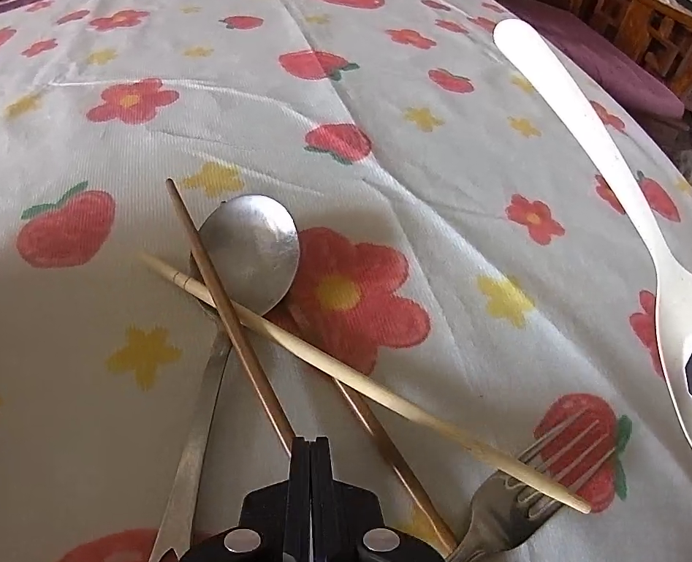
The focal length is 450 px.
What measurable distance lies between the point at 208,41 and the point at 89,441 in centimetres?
29.5

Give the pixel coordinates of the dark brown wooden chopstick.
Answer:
(231, 310)

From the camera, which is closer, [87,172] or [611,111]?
[87,172]

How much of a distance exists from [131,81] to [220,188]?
0.434 feet

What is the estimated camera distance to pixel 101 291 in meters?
0.156

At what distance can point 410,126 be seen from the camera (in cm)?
25.6

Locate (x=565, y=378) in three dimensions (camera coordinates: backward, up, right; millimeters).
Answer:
(-169, -38, 93)

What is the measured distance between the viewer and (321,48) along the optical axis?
30.8cm

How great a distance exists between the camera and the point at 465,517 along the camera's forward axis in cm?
12.9

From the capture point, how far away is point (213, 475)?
125 millimetres

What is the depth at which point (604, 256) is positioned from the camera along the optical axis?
222mm

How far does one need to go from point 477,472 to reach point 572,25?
47.66 inches

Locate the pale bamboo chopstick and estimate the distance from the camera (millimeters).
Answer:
(370,384), 146 millimeters

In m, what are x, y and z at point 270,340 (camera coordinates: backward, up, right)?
(-0.156, -0.021, -0.026)

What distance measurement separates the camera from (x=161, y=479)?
12.0cm

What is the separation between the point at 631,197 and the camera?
0.113 meters

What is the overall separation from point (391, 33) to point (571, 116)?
11.36 inches

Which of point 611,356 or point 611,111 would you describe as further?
point 611,111
